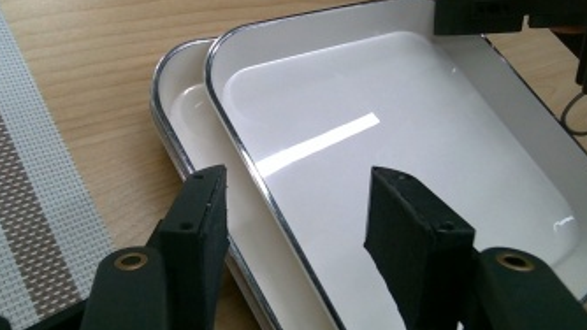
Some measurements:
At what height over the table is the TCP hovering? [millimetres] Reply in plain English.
To bring its tips level with the table, the hand must descend 38 millimeters.
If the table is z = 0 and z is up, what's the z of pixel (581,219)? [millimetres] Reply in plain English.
Relative to the table, the height of pixel (581,219) is 28 millimeters.
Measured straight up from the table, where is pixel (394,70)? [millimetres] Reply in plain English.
Pixel (394,70) is 22 millimeters above the table.
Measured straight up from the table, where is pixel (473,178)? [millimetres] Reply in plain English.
Pixel (473,178) is 18 millimeters above the table.
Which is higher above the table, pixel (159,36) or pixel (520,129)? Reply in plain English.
Of pixel (159,36) and pixel (520,129), pixel (520,129) is higher.
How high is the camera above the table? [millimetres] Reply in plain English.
The lens's height over the table is 128 millimeters.
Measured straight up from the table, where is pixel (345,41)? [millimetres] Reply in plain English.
Relative to the table, the height of pixel (345,41) is 21 millimeters.
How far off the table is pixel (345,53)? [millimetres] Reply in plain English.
Relative to the table, the height of pixel (345,53) is 19 millimeters.
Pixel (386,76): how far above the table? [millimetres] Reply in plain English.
Measured up from the table, pixel (386,76) is at 20 millimeters.
